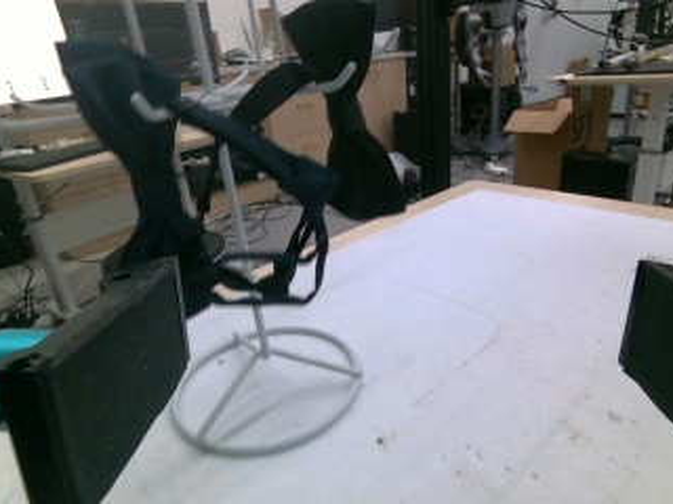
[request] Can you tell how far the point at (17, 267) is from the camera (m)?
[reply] 2.33 meters or so.
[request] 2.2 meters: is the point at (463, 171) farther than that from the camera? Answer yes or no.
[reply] Yes.
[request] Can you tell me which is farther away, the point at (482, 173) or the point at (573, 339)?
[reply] Looks like the point at (482, 173).
